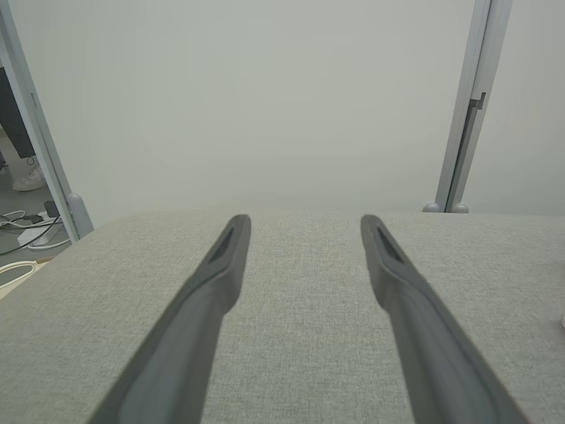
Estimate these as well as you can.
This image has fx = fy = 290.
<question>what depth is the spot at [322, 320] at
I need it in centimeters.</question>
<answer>23.6 centimeters</answer>
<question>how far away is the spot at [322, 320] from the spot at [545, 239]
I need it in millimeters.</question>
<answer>300 millimeters</answer>
